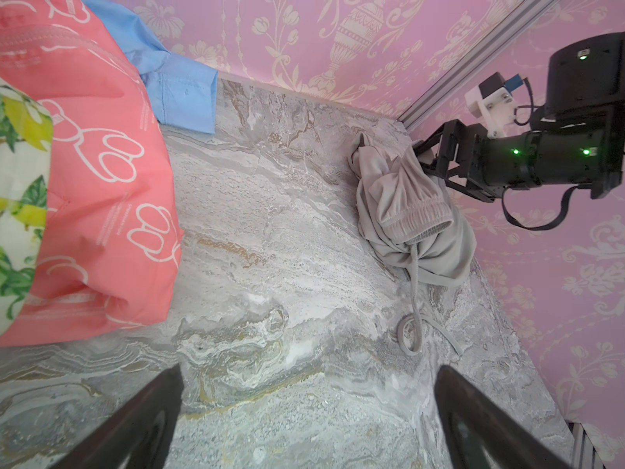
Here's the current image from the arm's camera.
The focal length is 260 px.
Between the surface at (11, 438) and the surface at (564, 228), the one that lies farther from the camera is the surface at (564, 228).
Measured from the camera, the surface at (615, 38) is 22.9 cm away.
The distance from the camera to the surface at (434, 80) is 62.4 cm.
Straight-line distance, the surface at (328, 290) to the surface at (486, 167): 24.6 cm.
In camera coordinates, the surface at (486, 167) has a depth of 33.5 cm.
Looking through the camera, the surface at (129, 18) is about 28.4 cm away.
